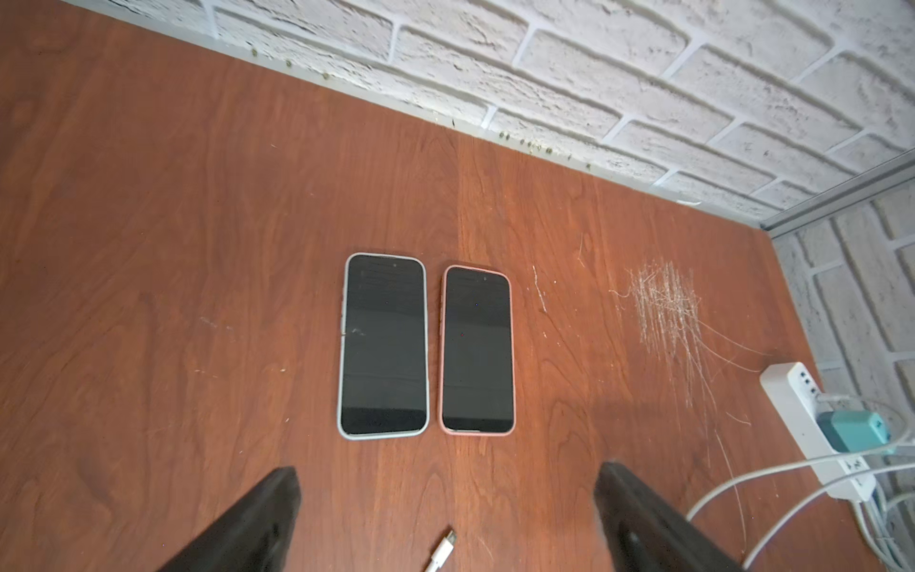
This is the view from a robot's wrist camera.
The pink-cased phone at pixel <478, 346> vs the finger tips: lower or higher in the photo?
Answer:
Higher
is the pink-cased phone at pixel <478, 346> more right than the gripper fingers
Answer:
Yes
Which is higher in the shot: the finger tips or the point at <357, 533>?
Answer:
The finger tips
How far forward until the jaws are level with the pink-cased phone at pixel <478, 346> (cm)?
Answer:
19.2 cm
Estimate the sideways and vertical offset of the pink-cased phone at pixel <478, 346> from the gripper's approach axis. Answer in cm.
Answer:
Right by 2.6 cm, down by 9.6 cm
